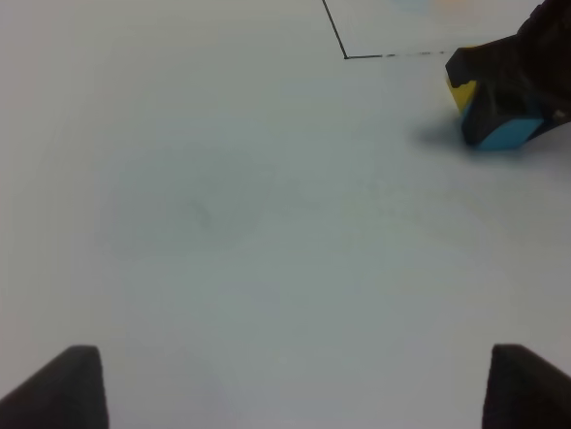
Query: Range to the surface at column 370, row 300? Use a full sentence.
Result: The camera is separated from the surface at column 370, row 300 by 38.6 centimetres.
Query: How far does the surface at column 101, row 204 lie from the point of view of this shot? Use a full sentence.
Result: Along the camera's viewing axis, the surface at column 101, row 204 is 40.7 centimetres out.
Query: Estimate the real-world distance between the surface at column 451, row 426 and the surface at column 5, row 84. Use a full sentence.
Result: As the crow flies, the surface at column 451, row 426 to the surface at column 5, row 84 is 40.3 centimetres.
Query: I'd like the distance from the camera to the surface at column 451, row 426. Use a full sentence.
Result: Along the camera's viewing axis, the surface at column 451, row 426 is 34.3 centimetres out.
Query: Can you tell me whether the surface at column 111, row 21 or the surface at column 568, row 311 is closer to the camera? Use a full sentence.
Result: Between the surface at column 111, row 21 and the surface at column 568, row 311, the one that comes first in depth is the surface at column 568, row 311.
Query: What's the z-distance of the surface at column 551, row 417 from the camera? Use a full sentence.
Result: The picture puts the surface at column 551, row 417 at a depth of 9.7 centimetres.
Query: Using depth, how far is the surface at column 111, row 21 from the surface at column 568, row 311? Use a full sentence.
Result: The distance from the surface at column 111, row 21 to the surface at column 568, row 311 is 43.3 centimetres.
